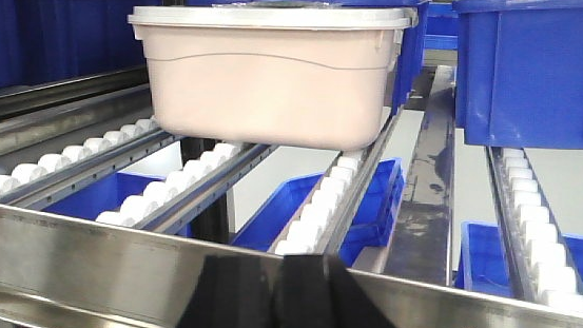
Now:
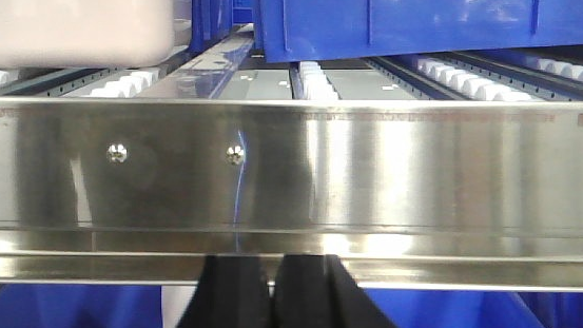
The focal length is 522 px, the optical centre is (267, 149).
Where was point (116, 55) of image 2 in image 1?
[327, 141]
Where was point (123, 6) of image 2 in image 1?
[341, 102]
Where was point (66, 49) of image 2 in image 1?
[287, 132]
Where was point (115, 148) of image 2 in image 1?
hidden
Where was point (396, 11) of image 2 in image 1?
out of view
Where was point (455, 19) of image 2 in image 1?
out of view
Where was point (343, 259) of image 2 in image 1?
out of view
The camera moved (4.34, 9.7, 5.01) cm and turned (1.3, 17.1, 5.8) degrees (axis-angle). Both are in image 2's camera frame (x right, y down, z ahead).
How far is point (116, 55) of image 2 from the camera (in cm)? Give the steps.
Same point in image 1: (327, 141)
Lens distortion: small
Corrected for the turn = (327, 141) rotated by (-1.3, -17.1, -5.8) degrees = (170, 155)
Disparity in y = 155 - 55 = 100 px
Pixels from centre = 155 - 149 = 6 px
Depth = (focal length * move down - pixels from centre * move ahead) / disparity = (522 * 9.7 - 6 * 5.01) / 100 = (5063.4 - 30.06) / 100 = 5033.34 / 100 = 50.3 cm
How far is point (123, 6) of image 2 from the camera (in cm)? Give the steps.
Same point in image 1: (341, 102)
Lens distortion: small
Corrected for the turn = (341, 102) rotated by (-1.3, -17.1, -5.8) degrees = (180, 115)
Disparity in y = 115 - 6 = 109 px
Pixels from centre = 115 - 149 = -34 px
Depth = (focal length * move down - pixels from centre * move ahead) / disparity = (522 * 9.7 - (-34) * 5.01) / 109 = (5063.4 - (-170.34)) / 109 = 5233.74 / 109 = 48.0 cm
